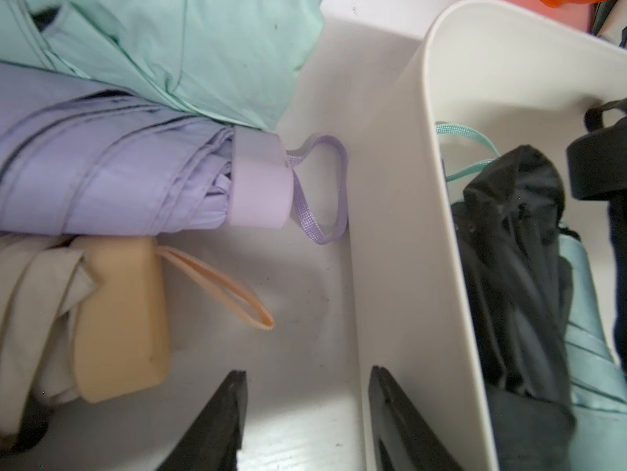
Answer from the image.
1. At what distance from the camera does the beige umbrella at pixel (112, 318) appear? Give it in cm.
8.3 centimetres
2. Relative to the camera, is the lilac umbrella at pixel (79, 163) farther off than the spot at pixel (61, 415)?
nope
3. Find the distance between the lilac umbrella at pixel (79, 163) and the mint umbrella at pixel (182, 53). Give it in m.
0.045 metres
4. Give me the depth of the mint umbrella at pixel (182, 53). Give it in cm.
8.5 centimetres
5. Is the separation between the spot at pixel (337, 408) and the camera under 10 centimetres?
nope
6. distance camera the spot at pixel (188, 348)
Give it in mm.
116 millimetres
